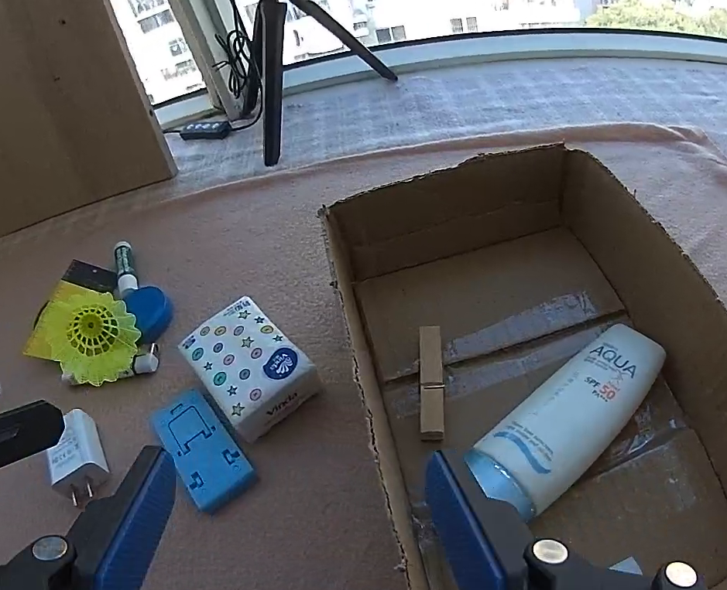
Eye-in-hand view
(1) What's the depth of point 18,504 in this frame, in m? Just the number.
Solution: 0.239
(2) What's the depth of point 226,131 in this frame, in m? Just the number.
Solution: 0.508
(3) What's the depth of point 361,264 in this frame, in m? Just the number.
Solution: 0.301
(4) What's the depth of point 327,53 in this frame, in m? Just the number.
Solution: 0.550
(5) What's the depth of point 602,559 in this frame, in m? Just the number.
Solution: 0.172
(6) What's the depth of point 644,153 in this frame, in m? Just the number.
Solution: 0.358
